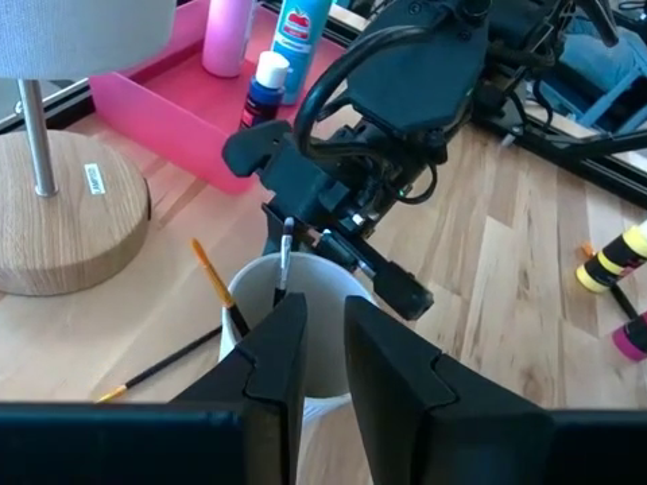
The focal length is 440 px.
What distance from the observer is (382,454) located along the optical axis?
7.8 centimetres

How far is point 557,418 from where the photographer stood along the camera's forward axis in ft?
0.120

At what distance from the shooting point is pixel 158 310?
30.4cm

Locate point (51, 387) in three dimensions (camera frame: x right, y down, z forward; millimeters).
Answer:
(-164, 88, 249)

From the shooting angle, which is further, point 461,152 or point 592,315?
point 461,152

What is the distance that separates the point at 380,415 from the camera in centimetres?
7.7

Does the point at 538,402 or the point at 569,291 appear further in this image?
the point at 569,291

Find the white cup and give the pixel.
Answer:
(312, 324)

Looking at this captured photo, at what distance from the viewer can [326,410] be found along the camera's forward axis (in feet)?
0.646

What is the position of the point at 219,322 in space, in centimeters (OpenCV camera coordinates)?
(-7.7, 5.9, 31.6)

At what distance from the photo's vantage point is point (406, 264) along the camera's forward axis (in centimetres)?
42.3

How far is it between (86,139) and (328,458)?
30.4 cm

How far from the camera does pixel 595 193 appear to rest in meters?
0.652

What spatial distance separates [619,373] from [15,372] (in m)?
0.494

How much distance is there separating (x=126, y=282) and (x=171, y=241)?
0.053 m

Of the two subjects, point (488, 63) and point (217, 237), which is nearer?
point (488, 63)

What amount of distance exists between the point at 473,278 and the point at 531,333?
7.1cm

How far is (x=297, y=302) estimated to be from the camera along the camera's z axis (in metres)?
0.099
